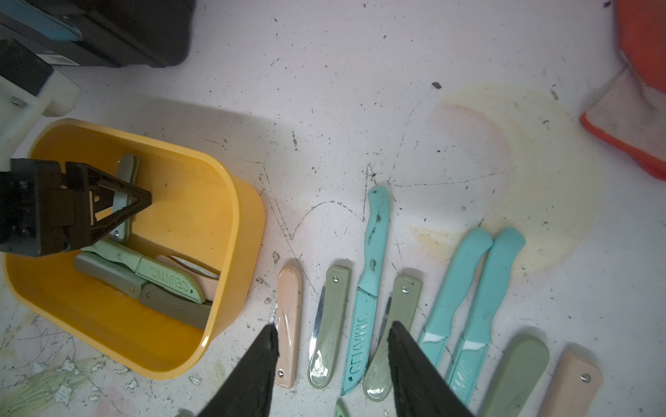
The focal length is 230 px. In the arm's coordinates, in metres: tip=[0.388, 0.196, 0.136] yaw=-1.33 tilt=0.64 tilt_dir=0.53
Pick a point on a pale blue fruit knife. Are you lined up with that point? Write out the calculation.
Pale blue fruit knife: at (378, 194)
Spot straight below the gripper: (358, 288)
Error right in the image ≈ 0.019 m
Error up in the image ≈ 0.074 m
Image right, in the arm's axes = (cos(yaw), sin(yaw)) = (cos(-1.33), sin(-1.33)) = (0.238, -0.971)
Image up, in the arm's axes = (-sin(yaw), cos(yaw)) = (0.971, 0.238)
Move = error right × image right + error up × image up = 0.019 × (0.238, -0.971) + 0.074 × (0.971, 0.238) = (0.076, -0.001) m
New position = tip + move = (0.388, 0.196) + (0.076, -0.001) = (0.464, 0.195) m
Distance to move = √(0.076² + (-0.001)²) = 0.076 m
Lined up (within 0.02 m)? 0.076 ≥ 0.02, so no
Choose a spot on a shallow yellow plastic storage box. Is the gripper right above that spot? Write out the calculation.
Shallow yellow plastic storage box: at (202, 222)
Spot straight below the gripper: (358, 288)
Error right in the image ≈ -0.165 m
Error up in the image ≈ 0.055 m
Image right, in the arm's axes = (cos(yaw), sin(yaw)) = (cos(-1.33), sin(-1.33)) = (0.238, -0.971)
Image up, in the arm's axes = (-sin(yaw), cos(yaw)) = (0.971, 0.238)
Move = error right × image right + error up × image up = -0.165 × (0.238, -0.971) + 0.055 × (0.971, 0.238) = (0.014, 0.173) m
New position = tip + move = (0.388, 0.196) + (0.014, 0.173) = (0.402, 0.369) m
Distance to move = √(0.014² + 0.173²) = 0.174 m
Lined up (within 0.02 m)? 0.174 ≥ 0.02, so no
